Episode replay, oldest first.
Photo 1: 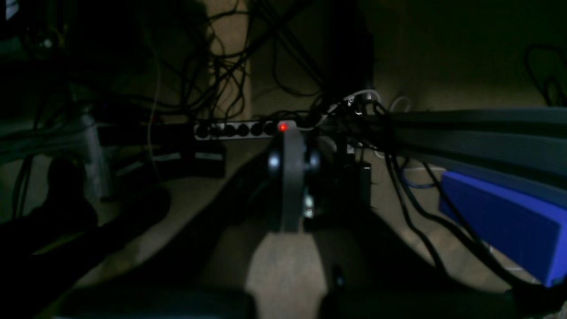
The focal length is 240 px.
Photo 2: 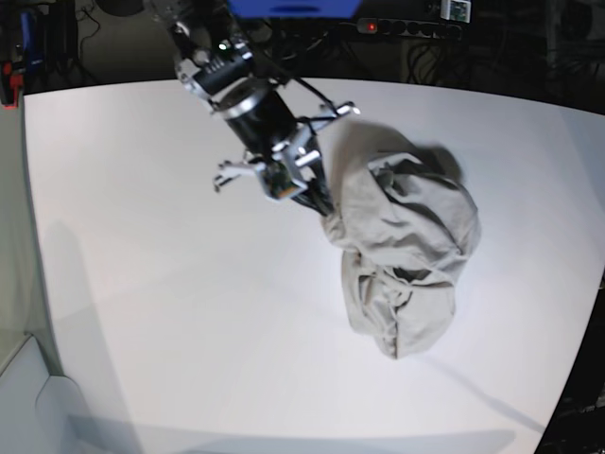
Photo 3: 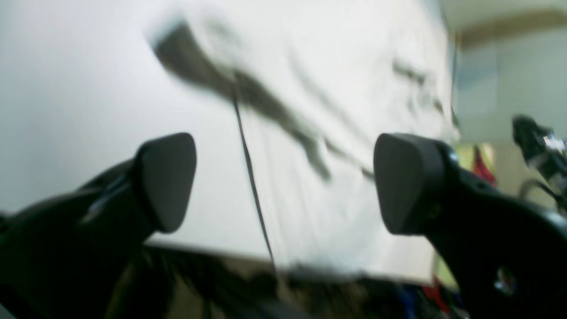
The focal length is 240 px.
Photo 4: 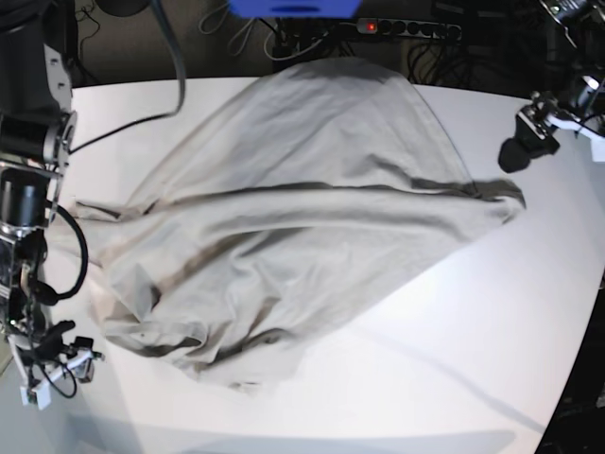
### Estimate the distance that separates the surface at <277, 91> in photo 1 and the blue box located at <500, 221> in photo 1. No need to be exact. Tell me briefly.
687 millimeters or so.

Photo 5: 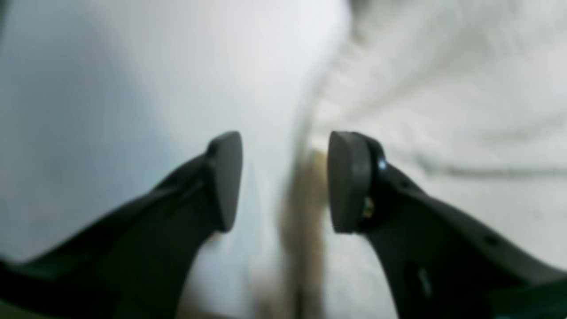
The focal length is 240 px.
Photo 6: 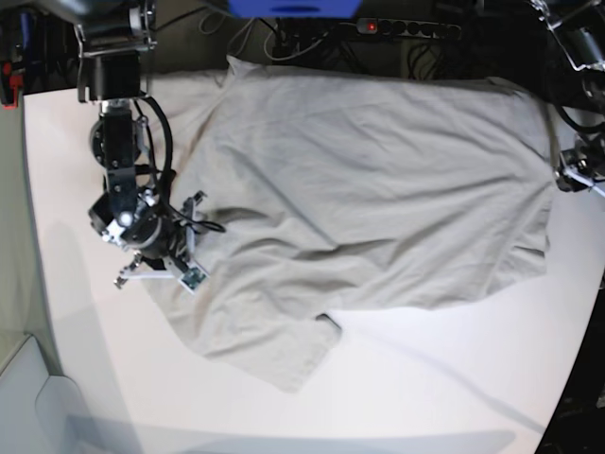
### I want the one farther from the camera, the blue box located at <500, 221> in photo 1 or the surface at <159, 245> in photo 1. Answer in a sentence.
The surface at <159, 245> in photo 1 is the more distant one.

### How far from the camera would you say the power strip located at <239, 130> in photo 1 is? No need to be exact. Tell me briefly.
702 millimeters.

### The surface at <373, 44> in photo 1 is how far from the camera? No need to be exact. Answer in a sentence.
The surface at <373, 44> in photo 1 sits about 777 millimeters away.

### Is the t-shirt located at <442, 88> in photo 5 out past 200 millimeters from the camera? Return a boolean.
false

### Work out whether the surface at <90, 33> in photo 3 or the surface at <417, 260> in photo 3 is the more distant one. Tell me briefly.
The surface at <417, 260> in photo 3, by depth.

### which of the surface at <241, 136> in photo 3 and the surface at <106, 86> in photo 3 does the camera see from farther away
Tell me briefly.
The surface at <241, 136> in photo 3, by depth.

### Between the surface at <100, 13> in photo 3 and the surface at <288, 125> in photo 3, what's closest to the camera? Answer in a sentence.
It's the surface at <100, 13> in photo 3.

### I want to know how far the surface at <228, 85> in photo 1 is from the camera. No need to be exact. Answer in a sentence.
It's 771 millimeters away.

